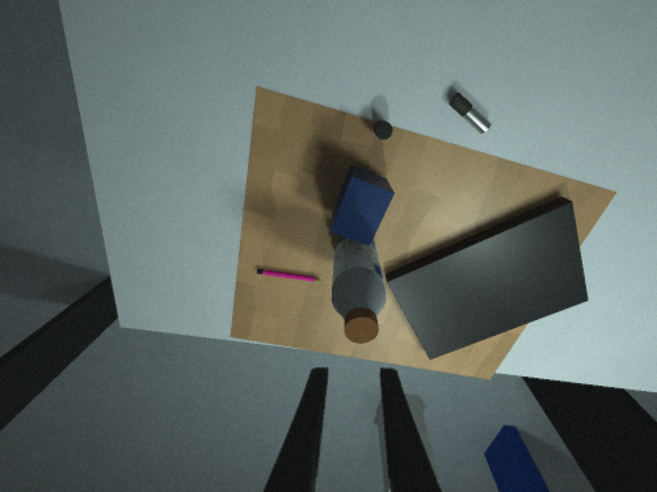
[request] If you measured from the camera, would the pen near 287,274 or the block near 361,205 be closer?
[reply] The block is in front.
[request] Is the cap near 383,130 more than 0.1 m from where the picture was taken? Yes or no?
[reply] yes
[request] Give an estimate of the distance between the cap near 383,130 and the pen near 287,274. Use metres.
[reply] Estimated: 0.219 m.
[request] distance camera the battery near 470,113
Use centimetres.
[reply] 28.7 cm from the camera.
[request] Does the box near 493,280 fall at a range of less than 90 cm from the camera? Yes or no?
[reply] yes
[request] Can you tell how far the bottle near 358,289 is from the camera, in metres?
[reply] About 0.268 m from the camera.
